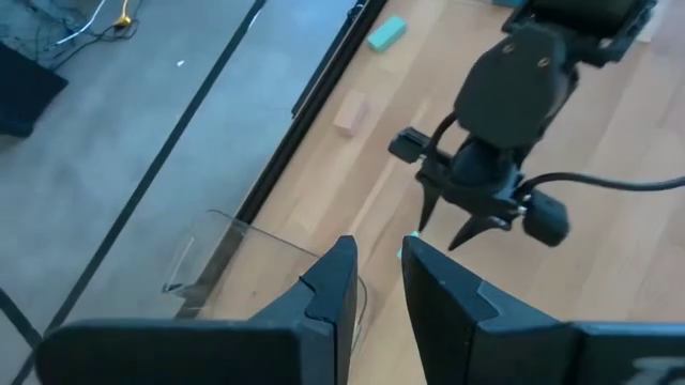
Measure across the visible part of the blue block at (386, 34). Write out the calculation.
True span ≈ 6.7 cm
Opposite edges: (371, 48), (402, 20)
Span in the image = √((402 − 371)² + (48 − 20)²) = 42 px
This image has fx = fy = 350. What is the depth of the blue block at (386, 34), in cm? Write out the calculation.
Distance from the camera = focal length × true span / span in the image = 350 × 6.7 / 42 = 55.8 cm
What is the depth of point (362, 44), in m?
0.580
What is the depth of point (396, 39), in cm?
56.2
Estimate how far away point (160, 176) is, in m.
1.553
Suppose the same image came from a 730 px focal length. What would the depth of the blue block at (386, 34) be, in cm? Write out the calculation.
Distance from the camera = focal length × true span / span in the image = 730 × 6.7 / 42 = 116.5 cm
